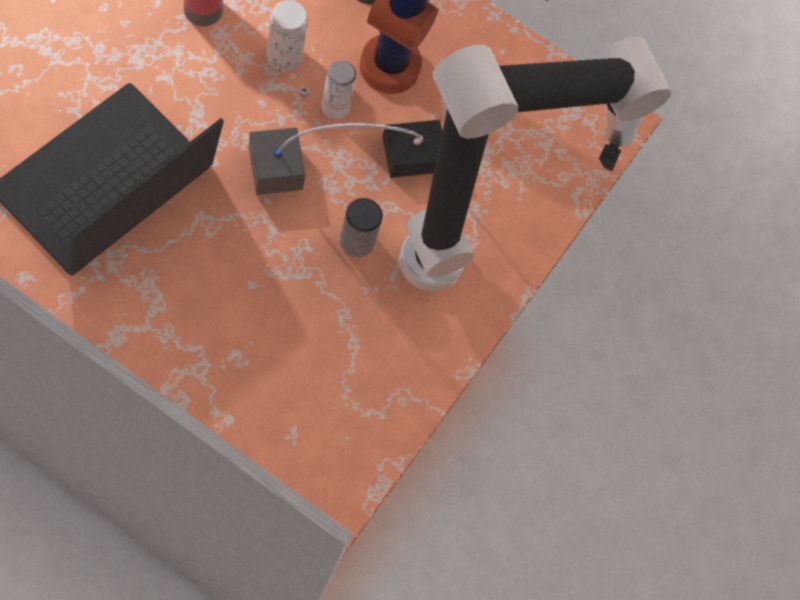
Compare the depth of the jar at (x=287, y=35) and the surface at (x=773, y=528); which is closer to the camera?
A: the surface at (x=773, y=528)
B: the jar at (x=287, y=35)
B: the jar at (x=287, y=35)

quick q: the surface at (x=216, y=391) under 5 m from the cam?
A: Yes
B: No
A: Yes

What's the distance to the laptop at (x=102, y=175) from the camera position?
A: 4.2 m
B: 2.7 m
B: 2.7 m

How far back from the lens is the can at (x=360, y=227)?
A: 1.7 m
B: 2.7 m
B: 2.7 m

